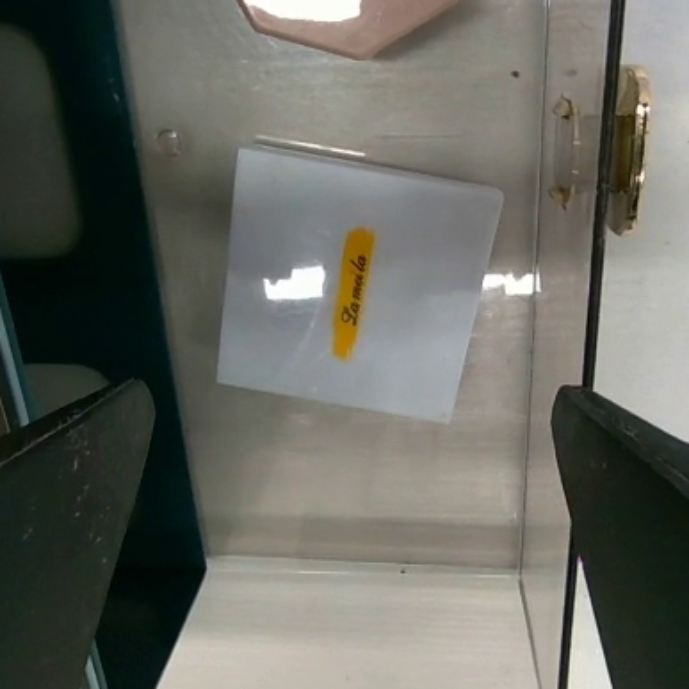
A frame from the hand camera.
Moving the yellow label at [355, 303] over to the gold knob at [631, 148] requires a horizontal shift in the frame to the right.
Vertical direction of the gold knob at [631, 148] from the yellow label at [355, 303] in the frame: up
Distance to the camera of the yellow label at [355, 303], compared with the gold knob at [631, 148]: farther.
